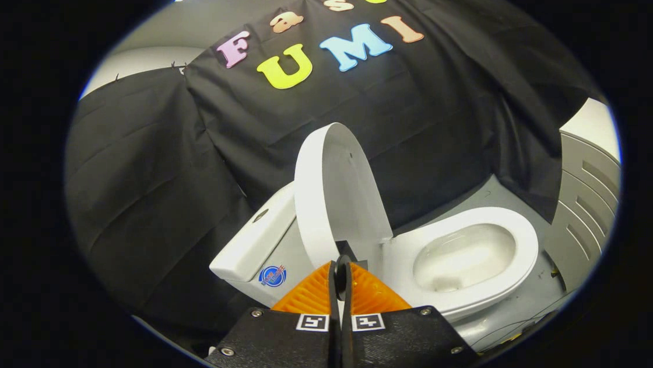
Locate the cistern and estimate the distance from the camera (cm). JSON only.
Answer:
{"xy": [255, 240], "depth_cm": 28.7}

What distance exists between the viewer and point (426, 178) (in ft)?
3.488

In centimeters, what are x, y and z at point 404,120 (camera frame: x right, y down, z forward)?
(44.4, -42.5, 97.8)

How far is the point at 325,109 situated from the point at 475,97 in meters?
0.971

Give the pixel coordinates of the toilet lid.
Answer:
(339, 190)

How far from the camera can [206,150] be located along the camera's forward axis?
1.009m

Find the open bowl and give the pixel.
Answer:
[462, 258]

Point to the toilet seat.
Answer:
(480, 224)

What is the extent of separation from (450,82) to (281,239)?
4.321 feet

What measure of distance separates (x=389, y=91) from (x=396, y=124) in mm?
235

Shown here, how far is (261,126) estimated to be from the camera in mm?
1047

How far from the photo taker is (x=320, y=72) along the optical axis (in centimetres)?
95.5

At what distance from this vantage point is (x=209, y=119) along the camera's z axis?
40.54 inches

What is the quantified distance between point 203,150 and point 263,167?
42.0 centimetres

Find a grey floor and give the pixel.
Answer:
(526, 305)

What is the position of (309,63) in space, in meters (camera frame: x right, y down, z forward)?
(-0.127, -0.842, 0.948)

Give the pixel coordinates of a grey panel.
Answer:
(587, 200)

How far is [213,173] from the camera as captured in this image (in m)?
1.009

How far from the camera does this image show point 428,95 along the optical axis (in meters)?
0.912

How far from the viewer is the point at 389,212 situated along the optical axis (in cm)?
114.6
